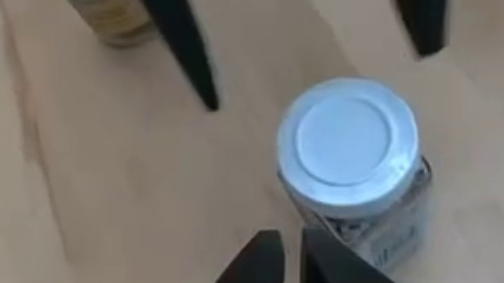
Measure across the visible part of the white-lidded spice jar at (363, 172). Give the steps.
Physical span ≈ 4.1 cm
Opposite edges: (291, 195), (422, 155)
Span in the image = √((422 - 291)² + (195 - 155)²) = 137 px
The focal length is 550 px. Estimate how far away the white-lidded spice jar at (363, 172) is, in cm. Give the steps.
Distance = focal length · physical span / span in the image = 550 · 4.1 / 137 = 16.5 cm
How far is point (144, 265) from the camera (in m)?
0.287
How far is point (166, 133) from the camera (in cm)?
31.8
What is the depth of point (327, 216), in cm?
17.5
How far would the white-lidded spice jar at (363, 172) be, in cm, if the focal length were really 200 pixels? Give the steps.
Distance = focal length · physical span / span in the image = 200 · 4.1 / 137 = 6.0 cm
